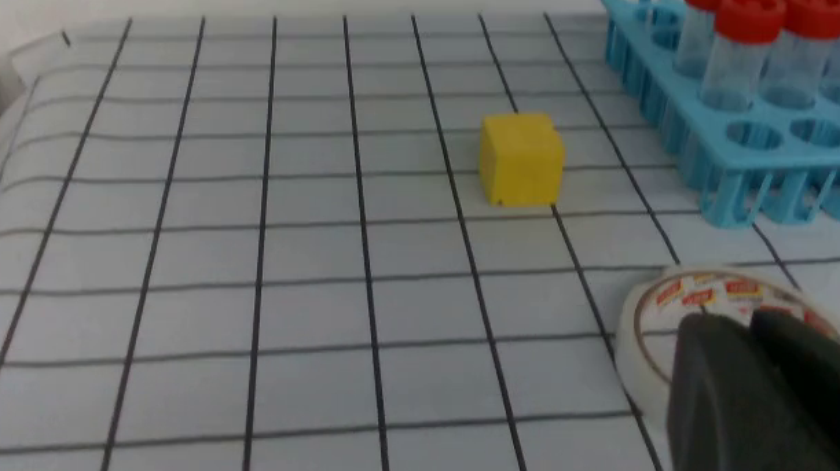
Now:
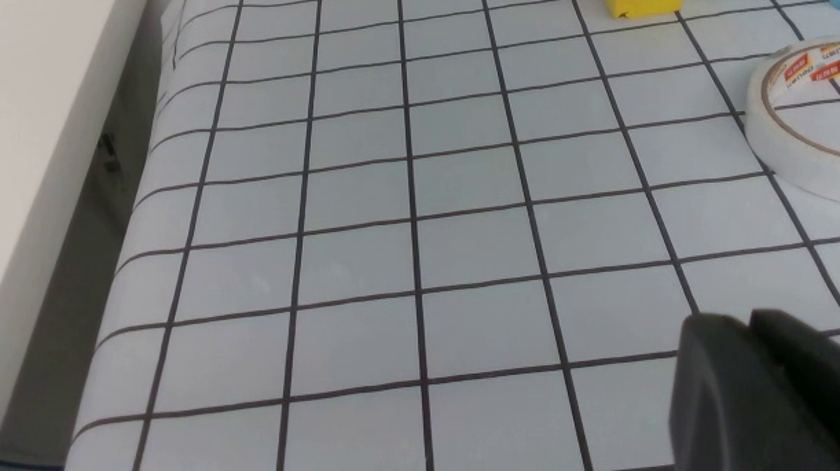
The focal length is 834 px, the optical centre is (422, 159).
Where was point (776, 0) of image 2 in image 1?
[649, 205]
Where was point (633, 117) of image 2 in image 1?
[501, 328]
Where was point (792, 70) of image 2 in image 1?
[664, 295]
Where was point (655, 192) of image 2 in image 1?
[519, 426]
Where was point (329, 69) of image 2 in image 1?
[176, 227]
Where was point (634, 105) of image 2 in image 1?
[504, 312]
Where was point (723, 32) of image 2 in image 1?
[598, 236]
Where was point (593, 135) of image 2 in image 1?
[459, 345]
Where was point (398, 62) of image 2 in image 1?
[256, 228]
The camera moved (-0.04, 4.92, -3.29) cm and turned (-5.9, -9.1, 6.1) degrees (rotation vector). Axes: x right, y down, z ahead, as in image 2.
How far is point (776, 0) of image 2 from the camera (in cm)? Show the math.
Match in image 1: (649, 205)
Lens distortion: small
Without the rotation = (649, 205) rotated by (5.9, 9.1, -6.1) degrees = (798, 86)
Parallax in y = 86 − 0 = 86 px
Pixels from centre = 86 − 159 = -73 px
Depth = (focal length × move down − pixels from centre × move ahead) ÷ parallax = (834 × 4.92 − (-73) × (-3.29)) ÷ 86 = (4103.28 − 240.17) ÷ 86 = 3863.11 ÷ 86 = 44.9 cm
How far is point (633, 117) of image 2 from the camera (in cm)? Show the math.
Match in image 1: (501, 328)
Lens distortion: small
Without the rotation = (501, 328) rotated by (5.9, 9.1, -6.1) degrees = (649, 227)
Parallax in y = 227 − 117 = 110 px
Pixels from centre = 227 − 159 = 68 px
Depth = (focal length × move down − pixels from centre × move ahead) ÷ parallax = (834 × 4.92 − 68 × (-3.29)) ÷ 110 = (4103.28 − (-223.72)) ÷ 110 = 4327 ÷ 110 = 39.3 cm
